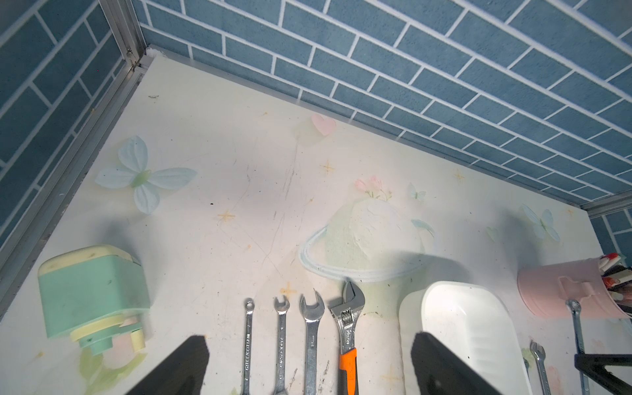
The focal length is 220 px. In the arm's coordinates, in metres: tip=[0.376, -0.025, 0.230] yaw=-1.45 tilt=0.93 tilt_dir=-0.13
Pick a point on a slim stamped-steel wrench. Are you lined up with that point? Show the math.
Slim stamped-steel wrench: pixel (249, 301)
Spot straight below the gripper: (256, 322)
Offset right in the image ~ -0.011 m
Offset up in the image ~ 0.024 m
Image right, in the arm's axes = (cos(yaw), sin(yaw)) = (cos(-1.45), sin(-1.45)) = (0.121, -0.993)
Image up, in the arm's axes = (-sin(yaw), cos(yaw)) = (0.993, 0.121)
Move = offset right * image right + offset up * image up = -0.011 * (0.121, -0.993) + 0.024 * (0.993, 0.121) = (0.023, 0.014) m
Target = tip + move = (0.376, -0.025) + (0.023, 0.014) = (0.399, -0.011) m
Length of the move = sqrt(0.023**2 + 0.014**2) = 0.027 m
Lined up (within 0.02 m)? 0.027 >= 0.02, so no
